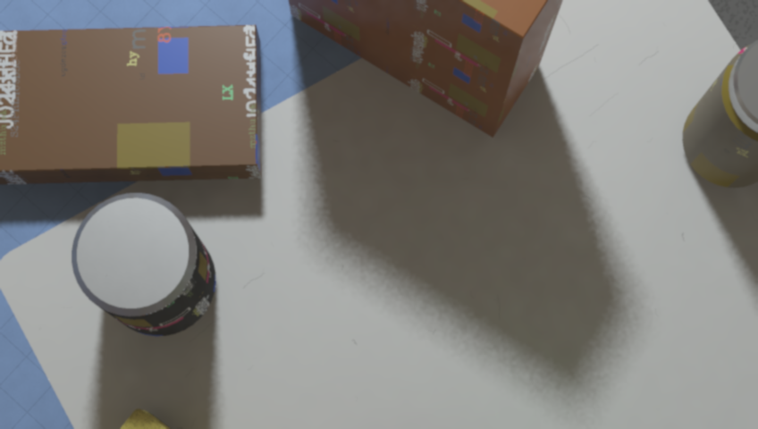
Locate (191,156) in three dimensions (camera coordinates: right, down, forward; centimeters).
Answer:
(-12.1, -3.7, 91.8)

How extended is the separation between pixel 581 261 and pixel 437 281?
0.318 ft

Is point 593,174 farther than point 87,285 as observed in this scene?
Yes

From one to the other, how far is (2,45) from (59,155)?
0.281 ft

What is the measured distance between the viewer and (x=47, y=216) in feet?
3.112

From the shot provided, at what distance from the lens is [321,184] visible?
0.952 metres

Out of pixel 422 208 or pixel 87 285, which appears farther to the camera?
pixel 422 208

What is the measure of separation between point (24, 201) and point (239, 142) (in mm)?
155

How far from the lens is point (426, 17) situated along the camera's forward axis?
814 mm

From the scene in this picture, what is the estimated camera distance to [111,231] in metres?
0.834

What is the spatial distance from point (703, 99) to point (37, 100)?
16.93 inches

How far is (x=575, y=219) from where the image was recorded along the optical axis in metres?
0.947

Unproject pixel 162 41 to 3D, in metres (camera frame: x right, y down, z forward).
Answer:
(-0.143, -0.114, 0.933)

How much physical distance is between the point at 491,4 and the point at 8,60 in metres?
0.350

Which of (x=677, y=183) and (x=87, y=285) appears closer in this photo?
(x=87, y=285)

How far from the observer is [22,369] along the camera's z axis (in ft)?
3.044

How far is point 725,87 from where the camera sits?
2.760 ft

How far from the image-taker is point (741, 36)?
1955 millimetres

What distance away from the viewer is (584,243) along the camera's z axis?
944 millimetres

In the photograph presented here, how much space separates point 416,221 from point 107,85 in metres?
0.223

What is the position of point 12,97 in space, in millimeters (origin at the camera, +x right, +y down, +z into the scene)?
(-240, -76, 926)
